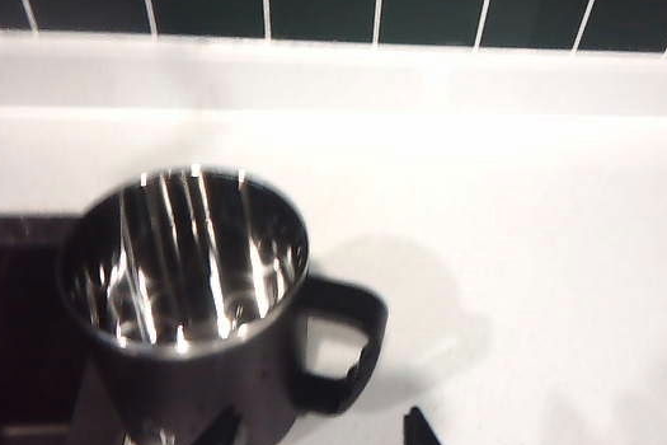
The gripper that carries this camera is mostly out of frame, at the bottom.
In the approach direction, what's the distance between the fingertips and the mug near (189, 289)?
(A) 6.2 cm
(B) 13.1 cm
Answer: B
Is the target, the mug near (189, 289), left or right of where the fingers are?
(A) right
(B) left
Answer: B
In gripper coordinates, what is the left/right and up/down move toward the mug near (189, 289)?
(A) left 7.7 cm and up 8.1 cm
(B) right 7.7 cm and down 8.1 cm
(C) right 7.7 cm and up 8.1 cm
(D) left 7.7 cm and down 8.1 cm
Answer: D
